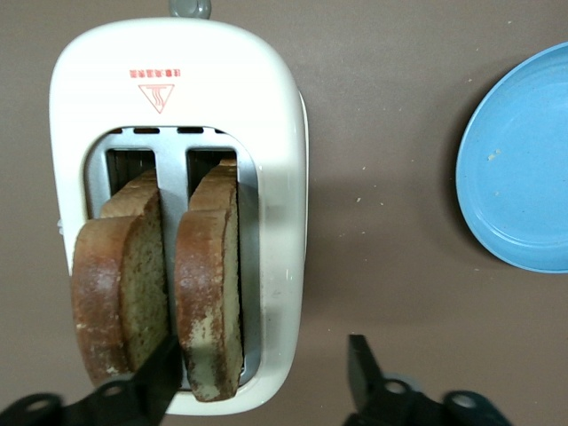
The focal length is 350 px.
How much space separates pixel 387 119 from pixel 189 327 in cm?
25.6

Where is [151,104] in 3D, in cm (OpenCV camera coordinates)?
(-6.3, -5.3, 16.0)

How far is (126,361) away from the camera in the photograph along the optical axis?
0.474ft

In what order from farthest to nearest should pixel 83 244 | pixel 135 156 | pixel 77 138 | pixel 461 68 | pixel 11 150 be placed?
pixel 11 150, pixel 461 68, pixel 135 156, pixel 77 138, pixel 83 244

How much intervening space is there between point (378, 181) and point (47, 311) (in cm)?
37.9

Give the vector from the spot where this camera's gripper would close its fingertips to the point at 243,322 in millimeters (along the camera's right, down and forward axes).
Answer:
(-13, -4, 24)

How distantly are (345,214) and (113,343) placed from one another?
0.784 feet

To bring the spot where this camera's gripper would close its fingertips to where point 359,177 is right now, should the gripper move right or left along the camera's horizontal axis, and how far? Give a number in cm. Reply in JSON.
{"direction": "right", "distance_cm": 7.9}

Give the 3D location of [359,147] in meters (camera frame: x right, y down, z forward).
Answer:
(0.067, -0.064, 0.318)

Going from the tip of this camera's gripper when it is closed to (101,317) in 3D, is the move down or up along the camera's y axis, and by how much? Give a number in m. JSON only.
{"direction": "up", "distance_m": 0.023}

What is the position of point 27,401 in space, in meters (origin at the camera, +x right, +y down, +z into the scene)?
(-0.075, 0.054, 0.099)

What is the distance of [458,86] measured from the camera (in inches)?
11.85

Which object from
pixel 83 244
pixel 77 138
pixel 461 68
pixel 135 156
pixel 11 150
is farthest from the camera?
pixel 11 150

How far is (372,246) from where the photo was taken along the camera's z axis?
1.115 ft

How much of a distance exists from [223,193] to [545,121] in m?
0.299

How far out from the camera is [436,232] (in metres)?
0.334

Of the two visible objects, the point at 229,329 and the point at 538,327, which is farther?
the point at 538,327

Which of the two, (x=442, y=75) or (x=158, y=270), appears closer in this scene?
(x=158, y=270)

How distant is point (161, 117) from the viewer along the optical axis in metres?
0.162

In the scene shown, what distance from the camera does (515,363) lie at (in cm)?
36.5

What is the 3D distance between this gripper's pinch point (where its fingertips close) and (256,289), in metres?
0.030

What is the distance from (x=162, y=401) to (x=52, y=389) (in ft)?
1.226

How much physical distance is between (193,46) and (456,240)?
0.964 ft

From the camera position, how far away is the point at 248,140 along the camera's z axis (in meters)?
0.164

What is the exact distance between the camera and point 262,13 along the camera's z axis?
294 millimetres

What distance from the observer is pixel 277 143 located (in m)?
0.166

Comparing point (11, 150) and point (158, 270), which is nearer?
point (158, 270)
